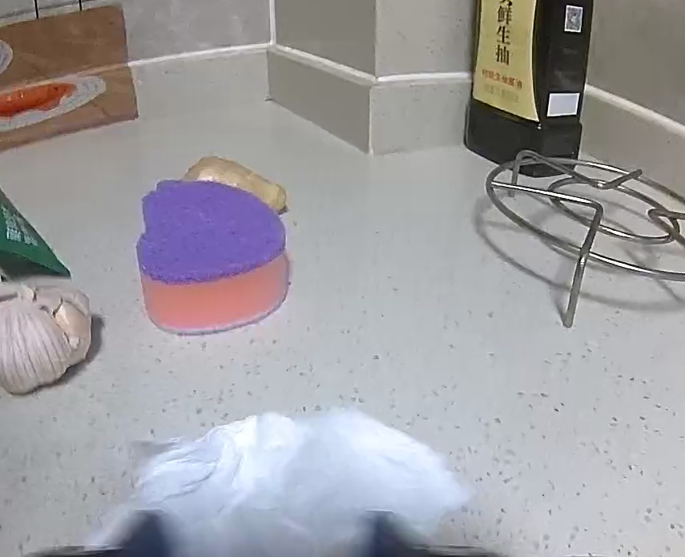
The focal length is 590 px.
Input: Kindly provide the distance between the soy sauce bottle at x=529, y=0 and point x=522, y=82. (Unit: centimetres) Round it. Reply in plain English.
Output: It's about 6 cm.
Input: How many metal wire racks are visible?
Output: One
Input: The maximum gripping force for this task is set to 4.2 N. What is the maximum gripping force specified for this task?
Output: 4.2 N
Input: Which one's further back, point x=466, y=90 or the soy sauce bottle at x=529, y=0? Reply in plain English.
Output: That would be point x=466, y=90.
Input: I'm trying to figure out if point x=680, y=393 or point x=550, y=230 is closer to the camera. Which? Reply in plain English.
Output: Point x=680, y=393 is closest.
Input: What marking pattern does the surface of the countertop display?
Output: Small dark speckles
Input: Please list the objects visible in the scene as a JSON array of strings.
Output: ["dark bottle with a yellow label", "round metal wire rack", "purple and pink sponge", "piece of ginger", "garlic bulb", "green packaging", "white crumpled material", "brown board with a printed picture", "countertop"]
Input: distance point x=670, y=85 and point x=364, y=71
(Unit: centimetres) Round it. Reply in plain English.
Output: It comes to 25 cm.
